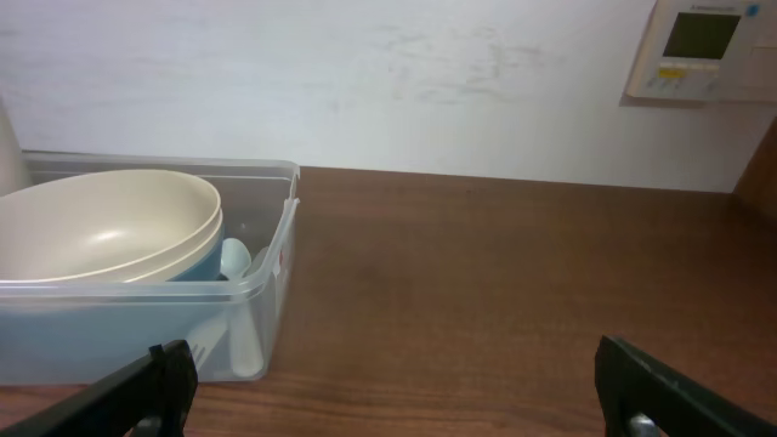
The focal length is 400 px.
Distance from the claw tips to the container located at [79, 328] is estimated at 229 millimeters.
The bowl located at [98, 226] is located 377 millimeters from the end effector's fingertips.
